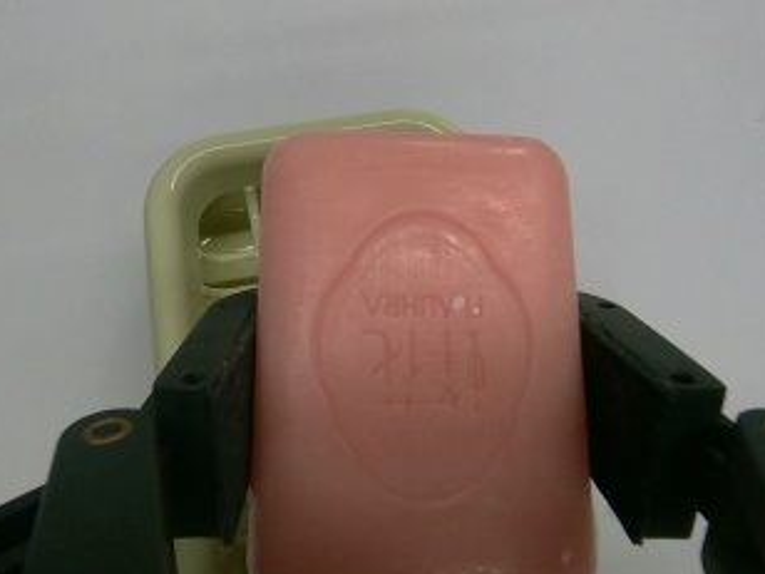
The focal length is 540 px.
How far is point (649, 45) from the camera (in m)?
0.189
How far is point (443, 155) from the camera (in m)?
0.084
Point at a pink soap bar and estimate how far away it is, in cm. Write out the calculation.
Pixel: (420, 478)
Endpoints: (257, 364), (579, 364)
Apparent size = 579 - 257 = 322 px
True size ≈ 4.9 cm
Distance from the camera = focal length * true size / apparent size = 540 * 4.9 / 322 = 8.2 cm
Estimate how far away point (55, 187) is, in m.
0.163
